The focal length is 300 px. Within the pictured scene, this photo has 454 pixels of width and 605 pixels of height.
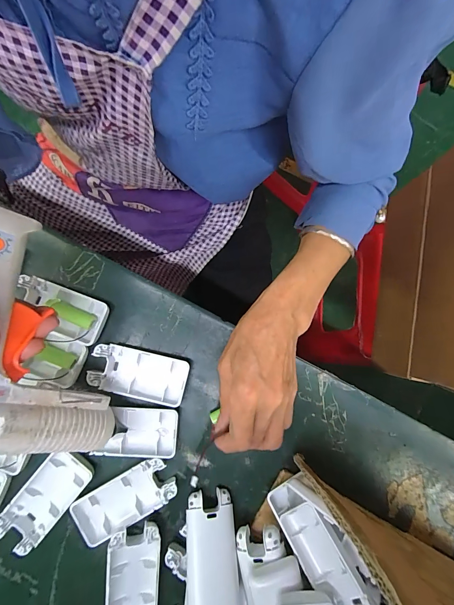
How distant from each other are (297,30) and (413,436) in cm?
34.6

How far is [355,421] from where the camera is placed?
11.85 inches

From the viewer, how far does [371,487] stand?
11.54 inches

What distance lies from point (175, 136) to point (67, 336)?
0.21 m

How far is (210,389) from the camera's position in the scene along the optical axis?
305mm

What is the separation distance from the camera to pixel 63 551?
0.949ft

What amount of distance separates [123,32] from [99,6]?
0.062 ft

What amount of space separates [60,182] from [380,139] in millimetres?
484

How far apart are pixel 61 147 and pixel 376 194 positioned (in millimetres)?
413

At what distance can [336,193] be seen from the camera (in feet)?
0.96

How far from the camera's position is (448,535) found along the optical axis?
28.5 cm

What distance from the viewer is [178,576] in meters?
0.27

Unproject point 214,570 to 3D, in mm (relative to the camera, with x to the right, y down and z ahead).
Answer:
(-10, 232, 255)

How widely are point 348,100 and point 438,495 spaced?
365 millimetres

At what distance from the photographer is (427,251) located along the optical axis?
1.448 ft

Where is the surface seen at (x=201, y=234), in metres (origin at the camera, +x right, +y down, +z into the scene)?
(-0.041, -0.112, 0.496)

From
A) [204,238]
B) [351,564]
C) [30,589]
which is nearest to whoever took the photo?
[351,564]

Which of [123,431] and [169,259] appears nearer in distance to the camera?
[123,431]

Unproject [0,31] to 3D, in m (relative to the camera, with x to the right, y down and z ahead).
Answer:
(-0.131, -0.157, 0.180)

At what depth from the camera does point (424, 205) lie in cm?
46.5

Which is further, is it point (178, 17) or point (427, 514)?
point (427, 514)

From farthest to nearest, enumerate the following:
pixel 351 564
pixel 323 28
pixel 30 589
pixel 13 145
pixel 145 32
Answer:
1. pixel 13 145
2. pixel 30 589
3. pixel 351 564
4. pixel 145 32
5. pixel 323 28

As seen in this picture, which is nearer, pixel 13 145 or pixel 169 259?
pixel 13 145
